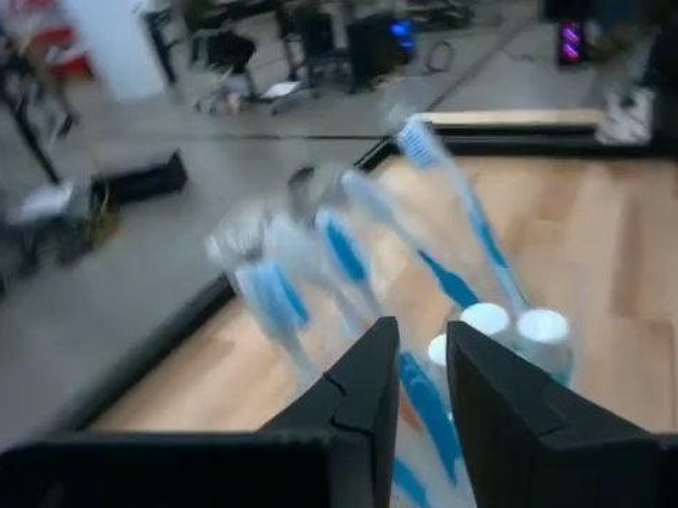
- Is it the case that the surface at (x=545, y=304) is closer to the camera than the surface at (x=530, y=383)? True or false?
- false
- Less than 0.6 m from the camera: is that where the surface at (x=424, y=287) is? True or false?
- true
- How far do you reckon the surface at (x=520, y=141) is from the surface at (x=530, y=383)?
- 0.601 m
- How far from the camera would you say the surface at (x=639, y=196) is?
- 0.464 m
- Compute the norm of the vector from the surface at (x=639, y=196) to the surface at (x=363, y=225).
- 0.303 m
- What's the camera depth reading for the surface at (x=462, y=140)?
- 0.650 m
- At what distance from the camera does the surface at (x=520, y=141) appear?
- 0.604 m
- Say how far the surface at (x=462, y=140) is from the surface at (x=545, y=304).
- 0.355 m
